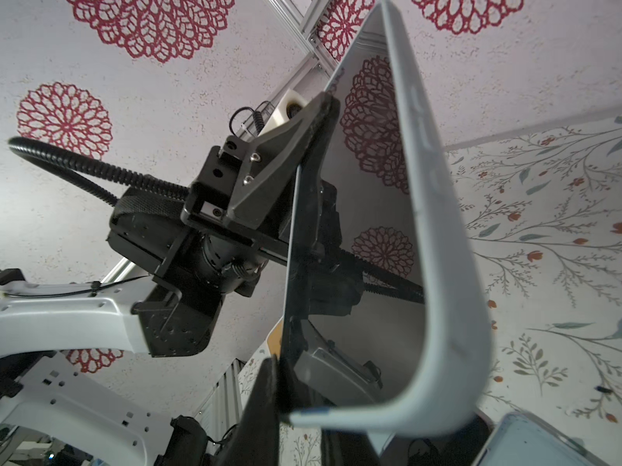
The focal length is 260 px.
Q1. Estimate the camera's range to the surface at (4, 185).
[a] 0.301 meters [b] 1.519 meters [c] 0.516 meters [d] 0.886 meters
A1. [c]

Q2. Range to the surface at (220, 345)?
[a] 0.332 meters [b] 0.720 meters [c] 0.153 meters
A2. [b]

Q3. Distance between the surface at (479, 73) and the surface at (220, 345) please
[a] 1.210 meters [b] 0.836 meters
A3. [b]

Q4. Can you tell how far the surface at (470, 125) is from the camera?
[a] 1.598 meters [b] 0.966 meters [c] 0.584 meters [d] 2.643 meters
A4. [c]

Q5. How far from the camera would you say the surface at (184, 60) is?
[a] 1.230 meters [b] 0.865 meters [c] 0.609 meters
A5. [c]

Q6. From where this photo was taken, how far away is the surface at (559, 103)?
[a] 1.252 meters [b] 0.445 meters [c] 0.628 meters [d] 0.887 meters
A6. [b]

